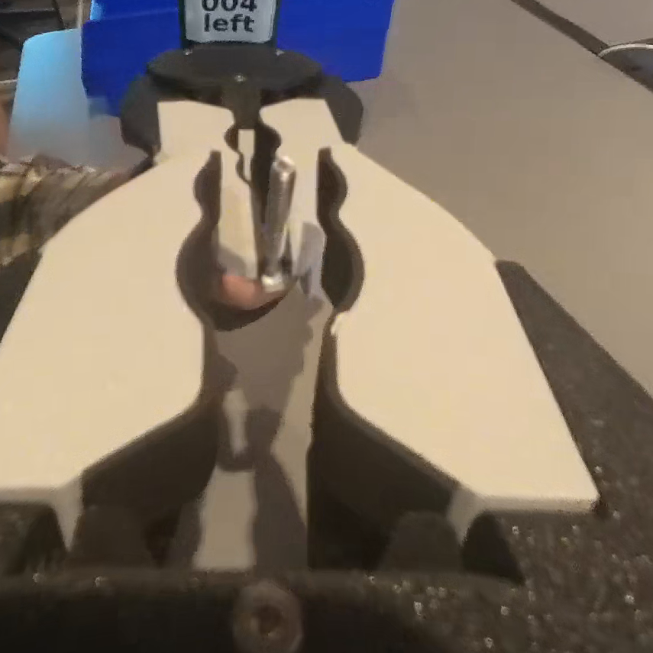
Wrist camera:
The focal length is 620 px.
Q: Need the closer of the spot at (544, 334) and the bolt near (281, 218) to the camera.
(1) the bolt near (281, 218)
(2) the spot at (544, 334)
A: 2
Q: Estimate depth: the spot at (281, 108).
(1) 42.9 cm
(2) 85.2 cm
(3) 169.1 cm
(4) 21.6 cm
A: 4
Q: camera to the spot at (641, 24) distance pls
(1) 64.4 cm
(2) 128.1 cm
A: 1
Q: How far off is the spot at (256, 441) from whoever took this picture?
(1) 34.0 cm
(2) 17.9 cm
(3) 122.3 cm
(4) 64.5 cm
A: 1
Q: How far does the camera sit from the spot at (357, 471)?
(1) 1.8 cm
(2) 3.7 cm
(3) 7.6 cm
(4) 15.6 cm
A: 3
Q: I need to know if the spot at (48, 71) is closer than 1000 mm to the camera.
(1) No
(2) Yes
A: 2
